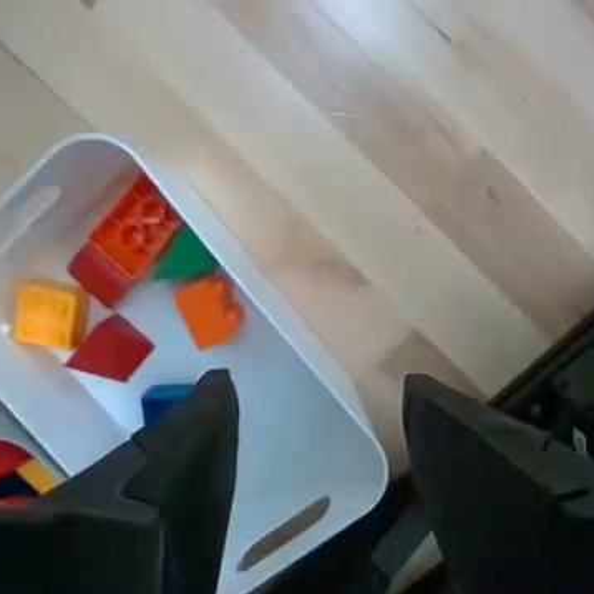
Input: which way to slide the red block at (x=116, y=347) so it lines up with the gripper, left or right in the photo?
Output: right
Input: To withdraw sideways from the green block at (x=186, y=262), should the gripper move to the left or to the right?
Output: right
